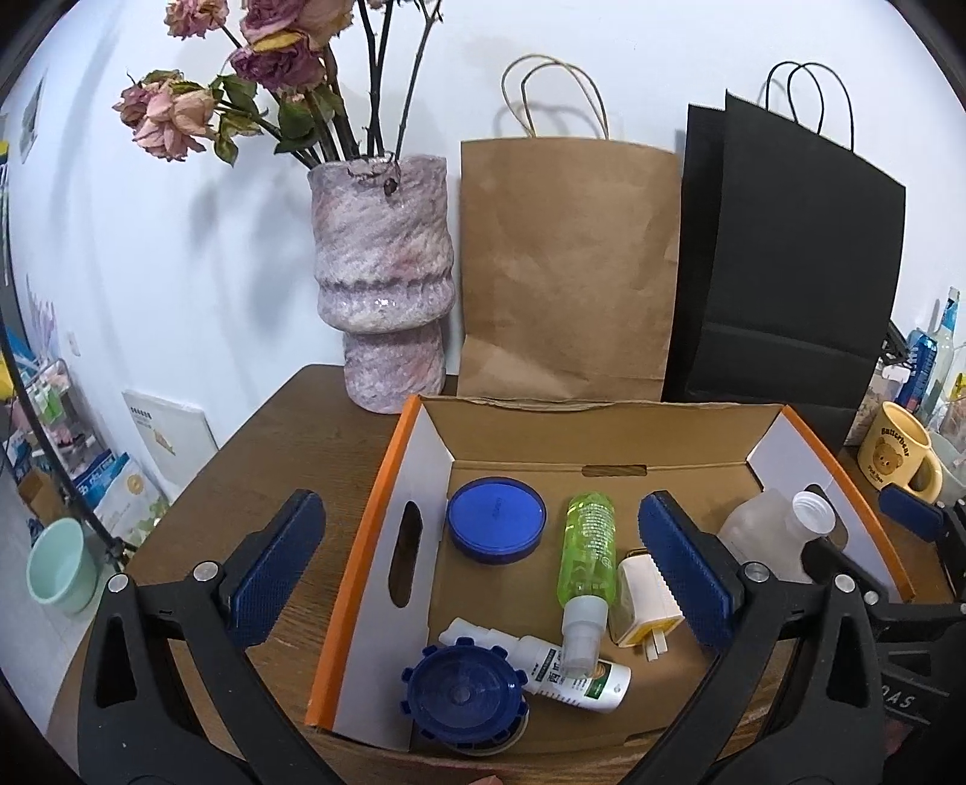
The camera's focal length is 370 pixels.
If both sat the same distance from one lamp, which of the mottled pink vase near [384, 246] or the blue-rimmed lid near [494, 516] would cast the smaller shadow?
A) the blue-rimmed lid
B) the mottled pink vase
A) the blue-rimmed lid
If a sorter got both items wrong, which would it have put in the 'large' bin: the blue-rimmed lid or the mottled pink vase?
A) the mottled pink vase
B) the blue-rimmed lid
B) the blue-rimmed lid
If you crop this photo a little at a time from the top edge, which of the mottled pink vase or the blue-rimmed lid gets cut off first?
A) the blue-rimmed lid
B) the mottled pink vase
B) the mottled pink vase
